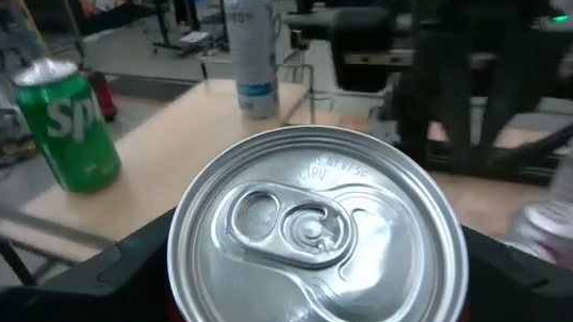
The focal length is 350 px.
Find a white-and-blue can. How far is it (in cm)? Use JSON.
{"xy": [248, 4], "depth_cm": 39.1}
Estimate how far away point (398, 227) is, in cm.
7.0
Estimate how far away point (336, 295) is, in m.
0.06
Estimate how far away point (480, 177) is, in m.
0.55
